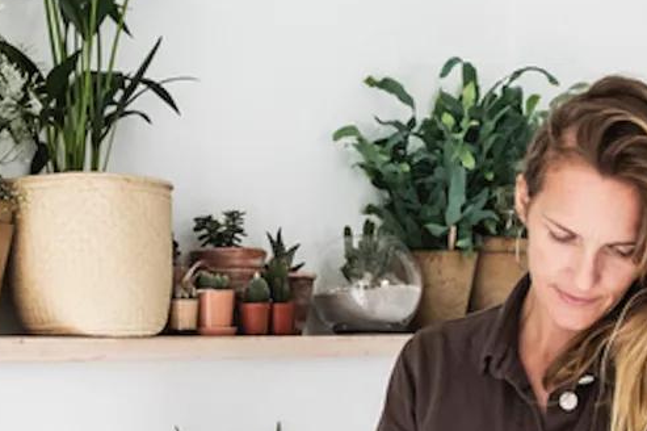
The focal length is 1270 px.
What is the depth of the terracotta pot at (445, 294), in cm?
259.3
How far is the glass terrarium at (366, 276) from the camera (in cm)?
246.5
